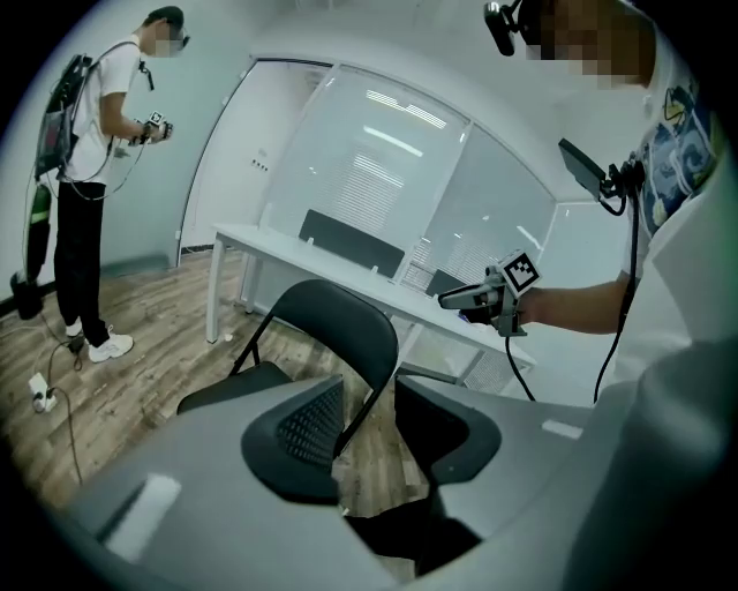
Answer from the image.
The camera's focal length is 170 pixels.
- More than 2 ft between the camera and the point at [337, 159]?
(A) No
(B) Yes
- (B)
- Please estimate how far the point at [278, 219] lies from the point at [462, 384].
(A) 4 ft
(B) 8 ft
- (B)
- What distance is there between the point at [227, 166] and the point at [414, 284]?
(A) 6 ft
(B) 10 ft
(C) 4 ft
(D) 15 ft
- (A)
